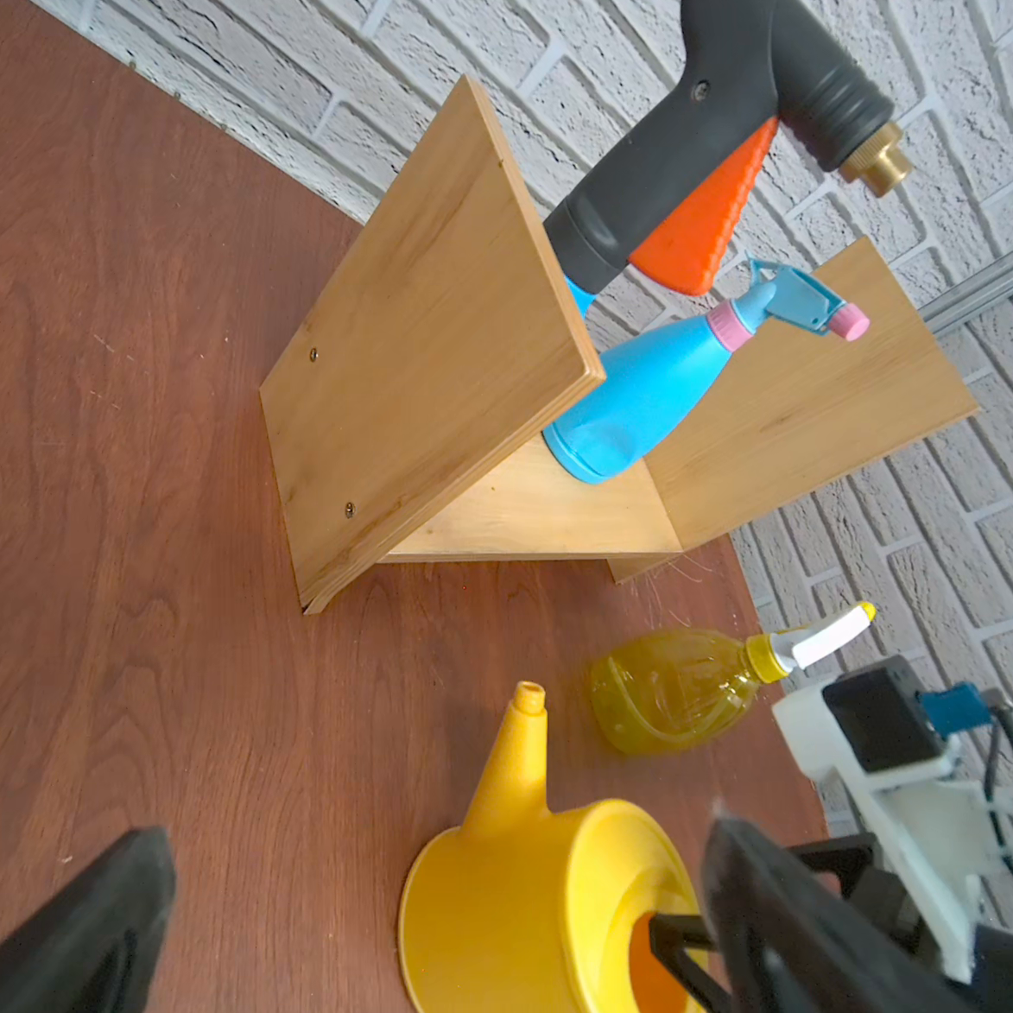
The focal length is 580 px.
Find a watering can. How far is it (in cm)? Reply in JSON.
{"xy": [534, 893], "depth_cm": 24.7}
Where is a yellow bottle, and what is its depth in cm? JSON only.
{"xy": [672, 687], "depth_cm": 43.8}
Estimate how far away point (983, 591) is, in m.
0.651
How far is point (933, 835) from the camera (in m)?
0.212
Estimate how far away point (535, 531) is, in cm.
39.1
